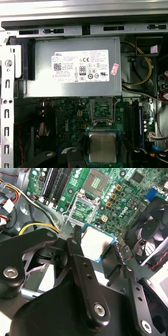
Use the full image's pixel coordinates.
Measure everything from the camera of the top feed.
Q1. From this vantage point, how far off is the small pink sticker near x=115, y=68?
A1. It's 18.2 centimetres away.

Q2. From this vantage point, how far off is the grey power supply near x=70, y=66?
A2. It's 19.0 centimetres away.

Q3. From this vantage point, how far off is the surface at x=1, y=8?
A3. It's 38.5 centimetres away.

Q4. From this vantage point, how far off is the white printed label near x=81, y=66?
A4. It's 18.8 centimetres away.

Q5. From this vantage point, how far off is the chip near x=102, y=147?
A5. It's 14.7 centimetres away.

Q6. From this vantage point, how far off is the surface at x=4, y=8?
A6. It's 38.4 centimetres away.

